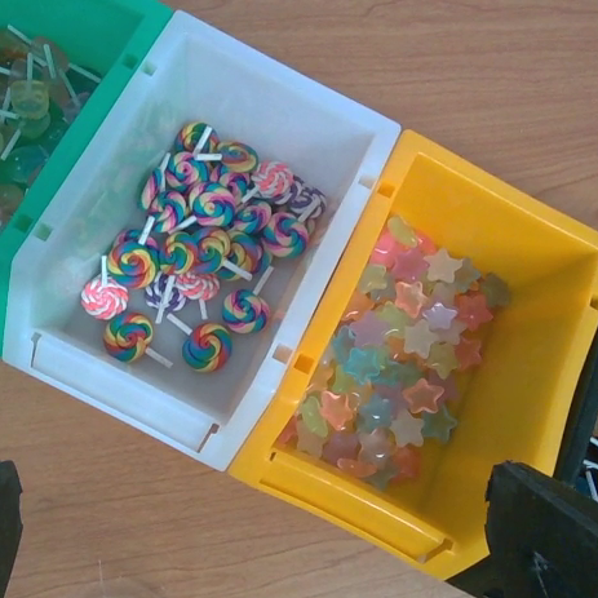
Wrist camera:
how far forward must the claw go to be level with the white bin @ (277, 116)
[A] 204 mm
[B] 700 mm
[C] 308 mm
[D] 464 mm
A
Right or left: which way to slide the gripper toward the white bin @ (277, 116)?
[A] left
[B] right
B
